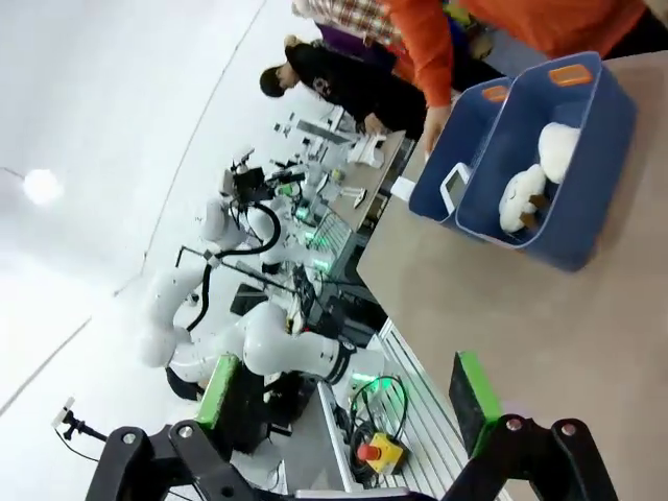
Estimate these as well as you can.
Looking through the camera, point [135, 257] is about 351 cm away.
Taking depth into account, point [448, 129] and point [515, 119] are 20 cm apart.
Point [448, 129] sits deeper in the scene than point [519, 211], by 23 cm.
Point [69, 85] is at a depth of 279 cm.
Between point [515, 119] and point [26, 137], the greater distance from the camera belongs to point [26, 137].
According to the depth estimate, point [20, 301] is 267 cm from the camera.
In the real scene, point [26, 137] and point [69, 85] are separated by 74 cm, point to point.
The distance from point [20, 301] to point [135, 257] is 132 cm.
